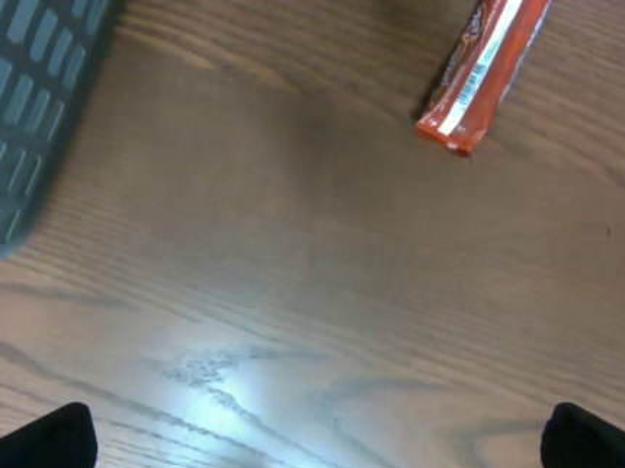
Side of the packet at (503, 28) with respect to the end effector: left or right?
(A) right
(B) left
(A) right
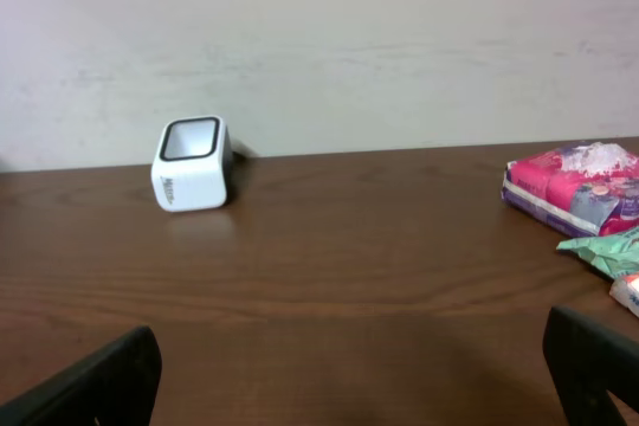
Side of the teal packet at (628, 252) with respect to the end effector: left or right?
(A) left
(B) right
(B) right
